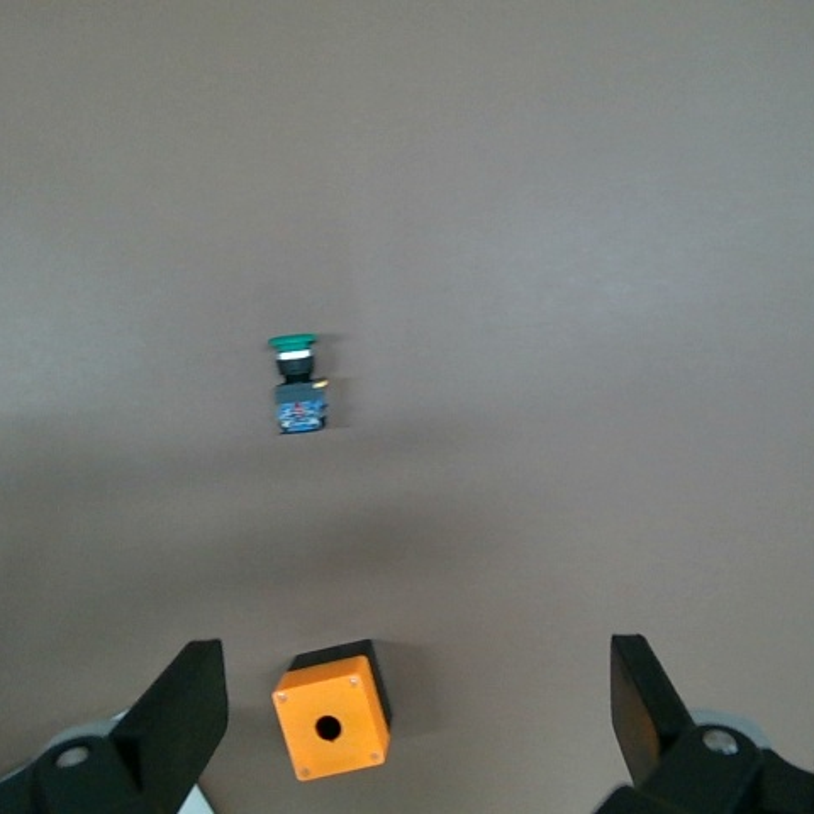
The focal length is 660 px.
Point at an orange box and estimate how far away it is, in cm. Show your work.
Location: (331, 704)
Opposite edges: (318, 652), (347, 770)
Size in the image = √((347 - 318)² + (770 - 652)²) = 122 px
Physical size ≈ 9.4 cm
Depth = focal length × physical size / size in the image = 660 × 9.4 / 122 = 50.9 cm
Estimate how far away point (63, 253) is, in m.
0.541
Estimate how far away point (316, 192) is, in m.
0.531
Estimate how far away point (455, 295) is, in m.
0.537
